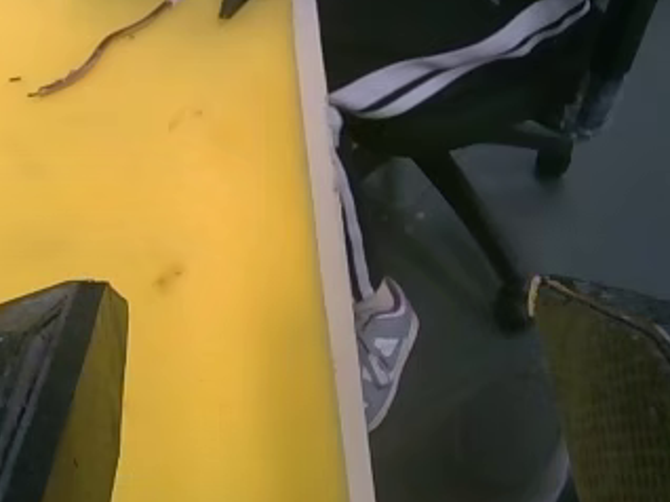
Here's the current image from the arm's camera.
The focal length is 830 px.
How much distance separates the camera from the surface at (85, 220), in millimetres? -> 256
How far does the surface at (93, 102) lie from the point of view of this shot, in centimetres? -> 29.5
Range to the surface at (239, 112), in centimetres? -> 30.0
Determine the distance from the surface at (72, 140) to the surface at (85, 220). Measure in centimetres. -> 3.9
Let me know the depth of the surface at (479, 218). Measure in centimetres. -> 110.1
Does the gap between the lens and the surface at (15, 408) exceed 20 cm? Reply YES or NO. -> NO
